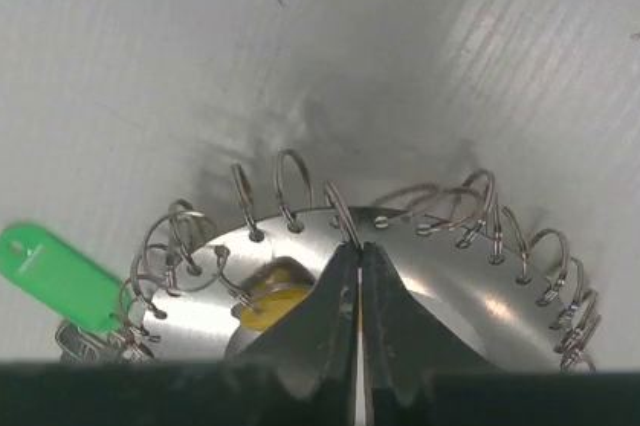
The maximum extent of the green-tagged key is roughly 4.4 cm.
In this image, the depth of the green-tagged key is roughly 19.7 cm.
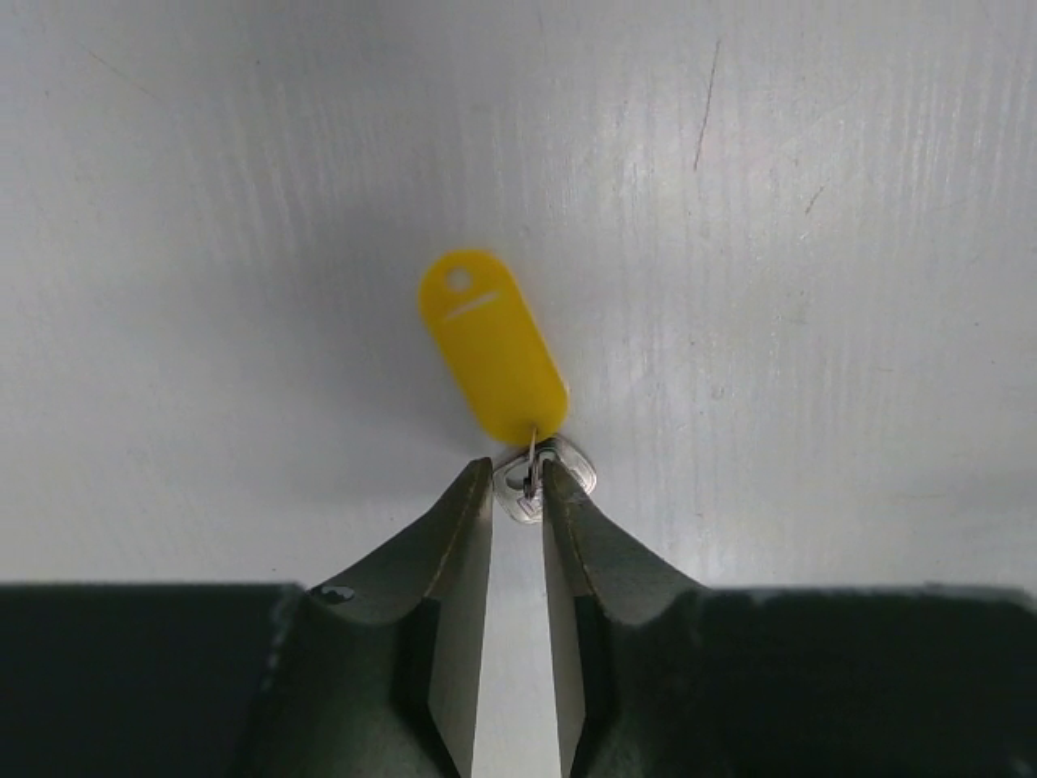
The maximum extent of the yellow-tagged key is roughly 4.8 cm.
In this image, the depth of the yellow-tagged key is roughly 13.9 cm.
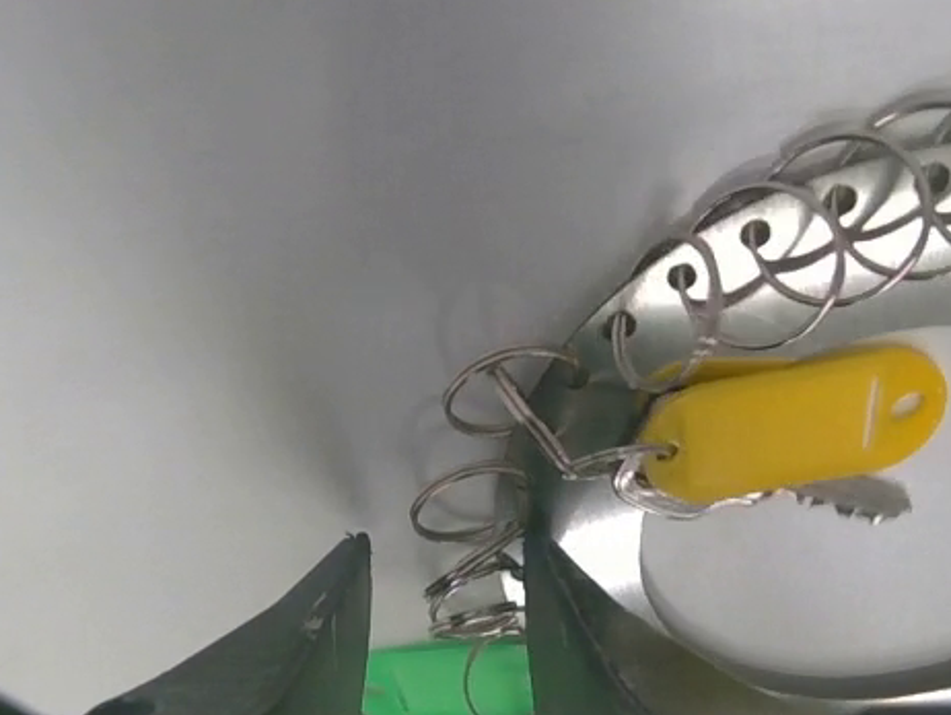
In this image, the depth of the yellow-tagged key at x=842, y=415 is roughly 12.5 cm.
